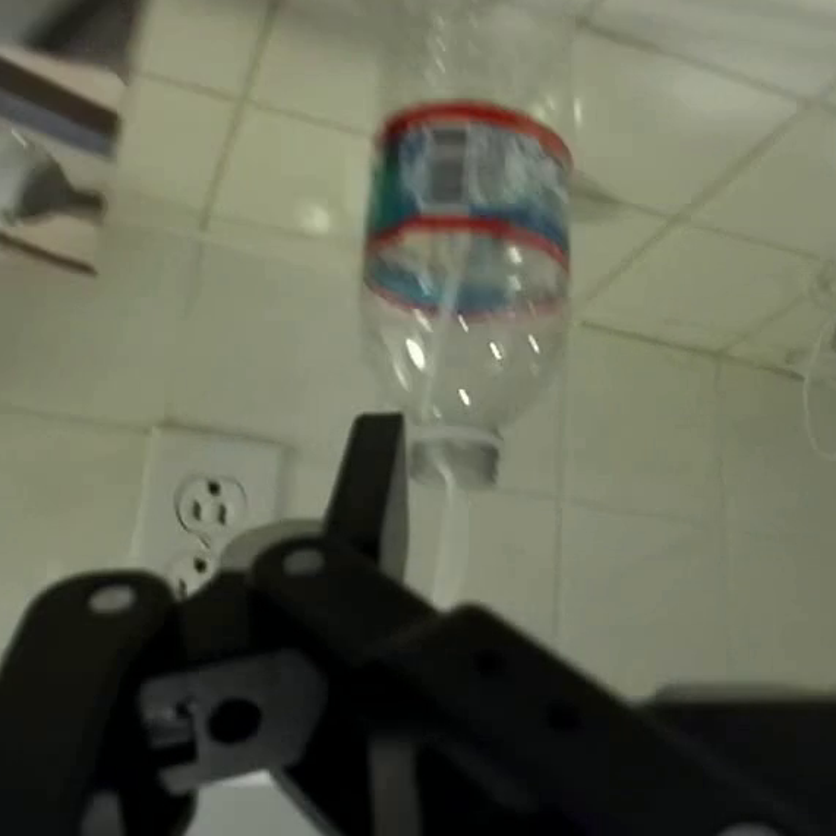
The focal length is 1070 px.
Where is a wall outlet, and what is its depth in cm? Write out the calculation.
Position in the image: (215, 475)
Opposite edges: (141, 502), (266, 523)
Apparent span = √((266 - 141)² + (523 - 502)²) = 127 px
True span ≈ 6.2 cm
Distance from the camera = focal length × true span / apparent span = 1070 × 6.2 / 127 = 52.2 cm
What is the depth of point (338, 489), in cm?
13.2
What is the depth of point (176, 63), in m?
0.454
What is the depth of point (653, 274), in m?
0.607
